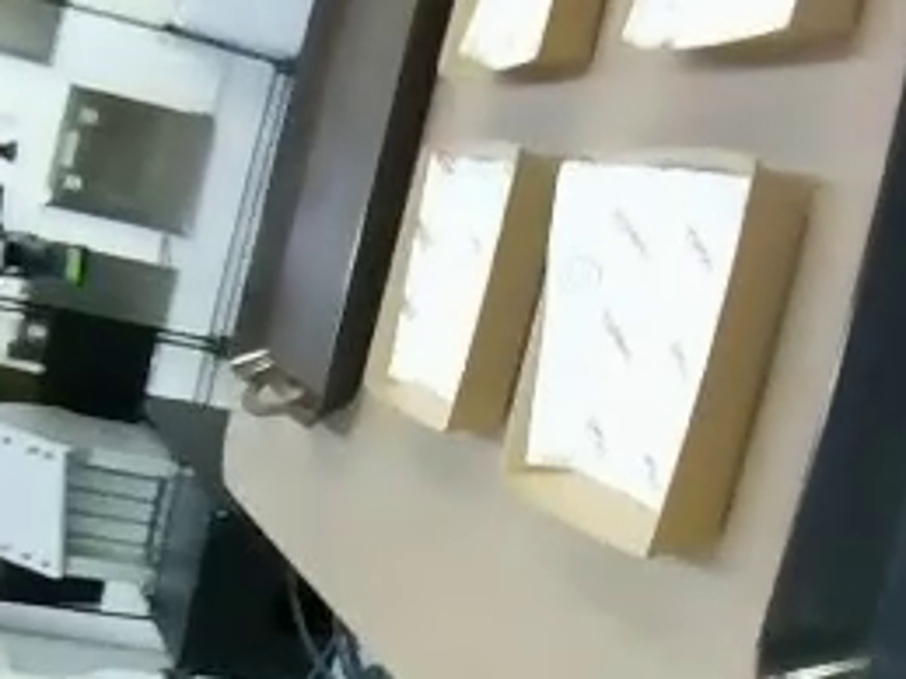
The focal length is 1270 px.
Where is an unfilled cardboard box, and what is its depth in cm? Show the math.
Pixel: (473, 260)
Edge pixels: (430, 423), (500, 145)
Apparent size = sqrt((500 - 430)**2 + (423 - 145)**2) = 287 px
Real size ~ 14.5 cm
Distance from the camera = focal length * real size / apparent size = 1270 * 14.5 / 287 = 64.2 cm
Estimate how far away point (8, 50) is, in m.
3.880
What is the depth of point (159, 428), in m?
2.193
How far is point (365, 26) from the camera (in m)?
0.950
